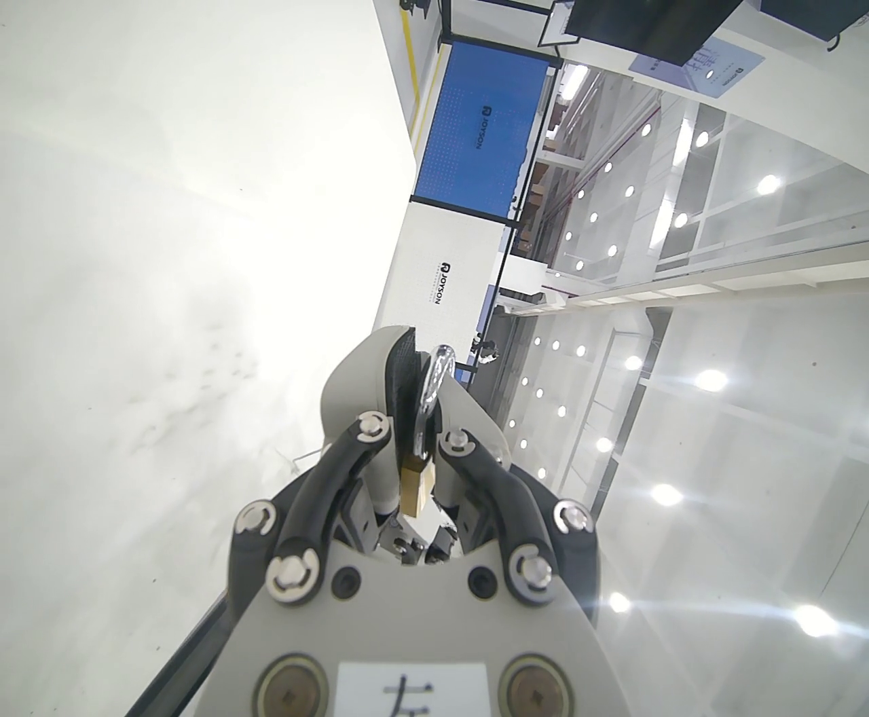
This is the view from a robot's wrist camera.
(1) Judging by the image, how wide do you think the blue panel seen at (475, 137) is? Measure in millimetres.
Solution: 904 mm
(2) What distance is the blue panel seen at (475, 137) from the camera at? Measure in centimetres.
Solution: 292.2 cm
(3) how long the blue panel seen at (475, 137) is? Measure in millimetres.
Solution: 1464 mm
